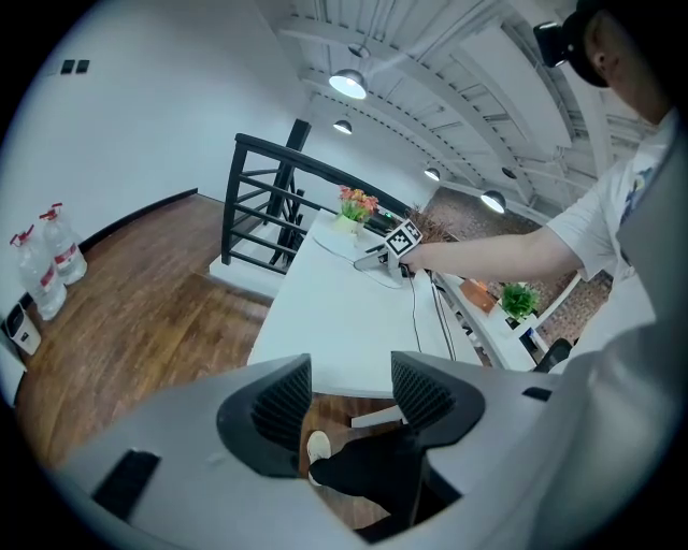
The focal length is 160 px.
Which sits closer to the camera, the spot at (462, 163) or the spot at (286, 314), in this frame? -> the spot at (286, 314)
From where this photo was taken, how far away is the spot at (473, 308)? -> 773 millimeters
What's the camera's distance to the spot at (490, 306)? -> 796 millimeters
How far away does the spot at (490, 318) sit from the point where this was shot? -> 783 millimeters
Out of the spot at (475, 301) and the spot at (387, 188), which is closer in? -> the spot at (475, 301)
